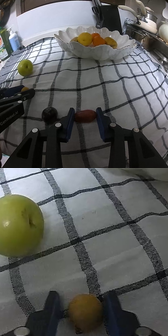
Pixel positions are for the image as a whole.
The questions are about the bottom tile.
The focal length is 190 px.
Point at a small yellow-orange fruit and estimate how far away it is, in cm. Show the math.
Pixel: (86, 312)
Opposite edges: (70, 321), (102, 302)
Apparent size = sqrt((102 - 70)^2 + (321 - 302)^2) = 37 px
Physical size: about 2.2 cm
Depth = focal length * physical size / apparent size = 190 * 2.2 / 37 = 11.3 cm
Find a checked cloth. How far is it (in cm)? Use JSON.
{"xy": [146, 230], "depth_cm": 16.5}
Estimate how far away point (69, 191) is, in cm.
19.7
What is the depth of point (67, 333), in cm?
11.5
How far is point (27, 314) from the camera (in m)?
0.12
